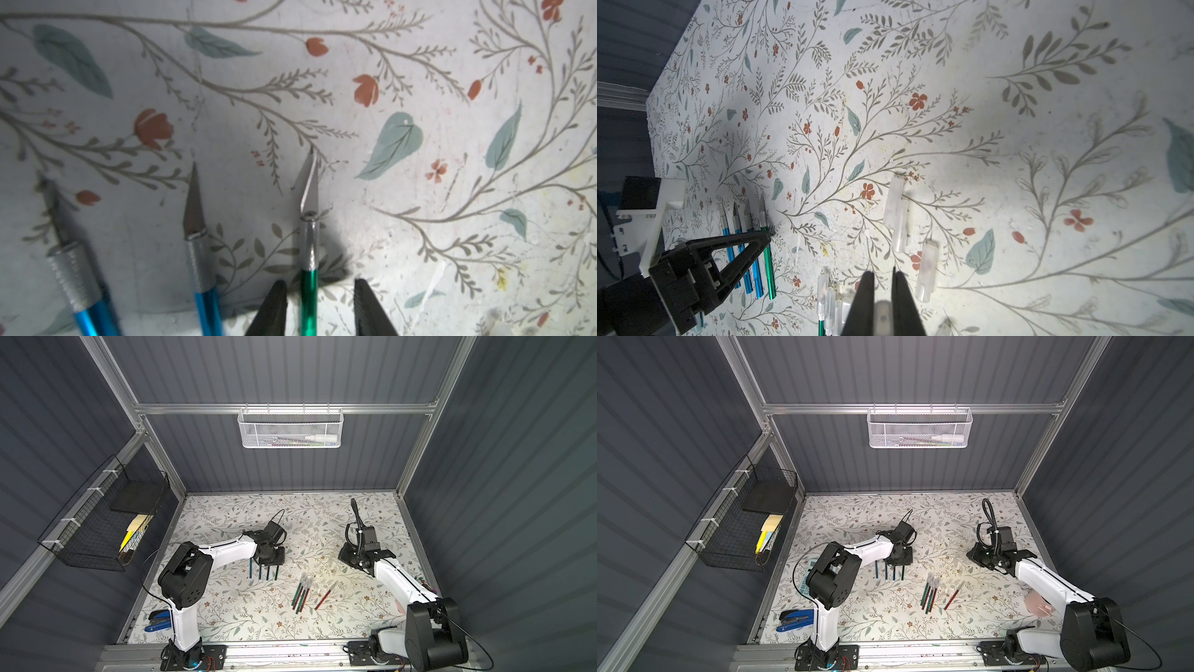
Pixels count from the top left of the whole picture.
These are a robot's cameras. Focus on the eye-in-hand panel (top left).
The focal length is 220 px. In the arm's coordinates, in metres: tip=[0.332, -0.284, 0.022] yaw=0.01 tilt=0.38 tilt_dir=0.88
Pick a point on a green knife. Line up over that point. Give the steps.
Green knife: pixel (308, 309)
Going straight down, the gripper lands at: (317, 289)
Error right in the picture: about -0.004 m
Error up in the picture: about -0.009 m
Picture right, in the arm's axes = (cos(yaw), sin(yaw)) = (cos(0.01), sin(0.01)) = (1.000, 0.010)
Picture up, in the arm's axes = (-sin(yaw), cos(yaw)) = (-0.010, 1.000)
Move = error right * picture right + error up * picture up = -0.004 * (1.000, 0.010) + (-0.009) * (-0.010, 1.000) = (-0.004, -0.009) m
Goal = tip + move = (0.332, -0.284) + (-0.004, -0.009) = (0.328, -0.293) m
Distance to move = sqrt((-0.004)^2 + (-0.009)^2) = 0.010 m
Lined up already (within 0.02 m)? 0.010 < 0.02, so yes
